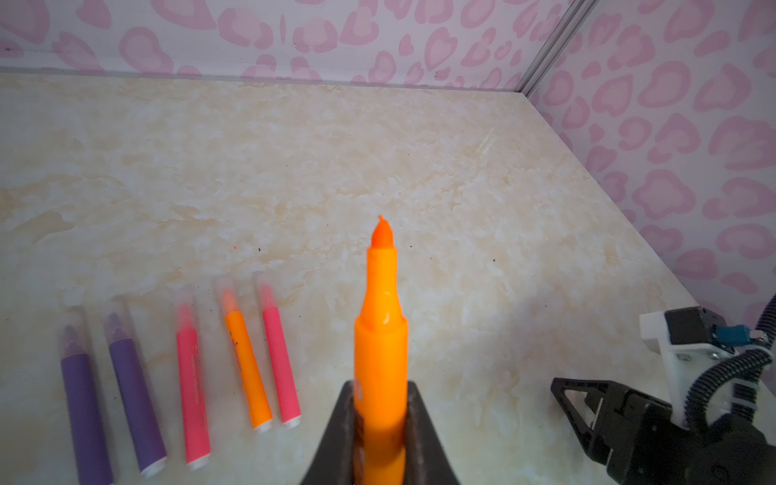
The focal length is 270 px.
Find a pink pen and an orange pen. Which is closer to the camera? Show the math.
Pink pen: pixel (273, 327), depth ≈ 25.8 cm
Orange pen: pixel (381, 322), depth ≈ 6.9 cm
Depths: 6.9 < 25.8
Answer: orange pen
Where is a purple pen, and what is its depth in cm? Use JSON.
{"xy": [93, 462], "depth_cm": 18.3}
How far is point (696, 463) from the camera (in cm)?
19.1
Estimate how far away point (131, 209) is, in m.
0.285
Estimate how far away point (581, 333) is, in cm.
36.4
